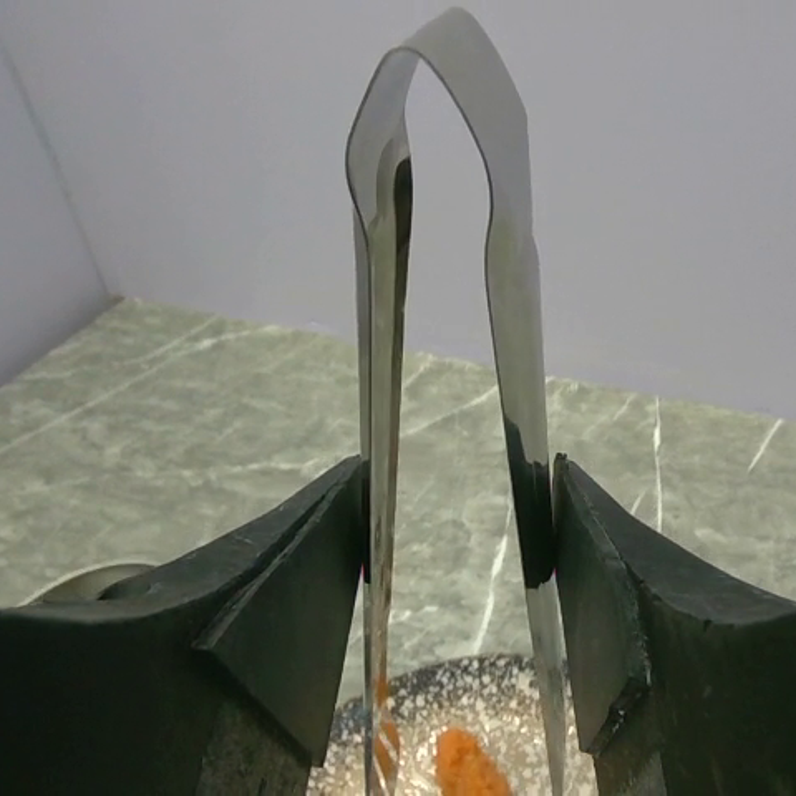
In this image, is the speckled grey round plate seen at 485,695 less than 34 cm from the tips of the fingers? Return a boolean. true
I need the distance from the fingertips to the orange food seen at 465,771. about 19.8 cm
